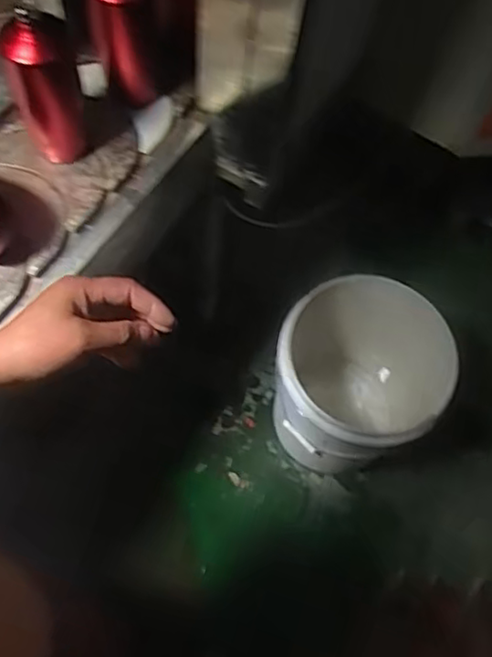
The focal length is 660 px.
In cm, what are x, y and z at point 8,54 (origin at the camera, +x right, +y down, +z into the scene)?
(-24.7, -28.5, 70.4)

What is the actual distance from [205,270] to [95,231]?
0.52 m

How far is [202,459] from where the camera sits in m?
1.40

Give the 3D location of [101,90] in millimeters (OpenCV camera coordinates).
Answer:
(-191, -314, 892)

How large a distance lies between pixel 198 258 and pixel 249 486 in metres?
0.48

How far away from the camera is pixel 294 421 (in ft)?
3.95

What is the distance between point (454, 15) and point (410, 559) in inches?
36.91

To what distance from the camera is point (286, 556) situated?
129.8cm

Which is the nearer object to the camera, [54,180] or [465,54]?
[54,180]

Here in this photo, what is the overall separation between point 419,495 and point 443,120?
785 millimetres

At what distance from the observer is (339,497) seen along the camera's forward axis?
1.36 metres

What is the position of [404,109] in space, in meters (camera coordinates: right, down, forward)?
(0.247, -0.339, 1.036)

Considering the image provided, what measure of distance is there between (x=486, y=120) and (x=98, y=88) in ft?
1.82

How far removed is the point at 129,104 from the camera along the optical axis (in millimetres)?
896

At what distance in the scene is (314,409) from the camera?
109.0 centimetres

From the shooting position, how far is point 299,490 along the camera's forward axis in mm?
1351

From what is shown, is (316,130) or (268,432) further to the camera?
(268,432)

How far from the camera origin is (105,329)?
0.48 m

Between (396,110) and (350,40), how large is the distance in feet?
0.43

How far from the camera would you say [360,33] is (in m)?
0.96

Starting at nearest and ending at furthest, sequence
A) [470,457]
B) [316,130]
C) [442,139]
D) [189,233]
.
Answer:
[442,139], [316,130], [189,233], [470,457]

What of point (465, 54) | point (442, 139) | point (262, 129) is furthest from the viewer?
point (442, 139)

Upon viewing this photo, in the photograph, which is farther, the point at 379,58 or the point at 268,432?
the point at 268,432
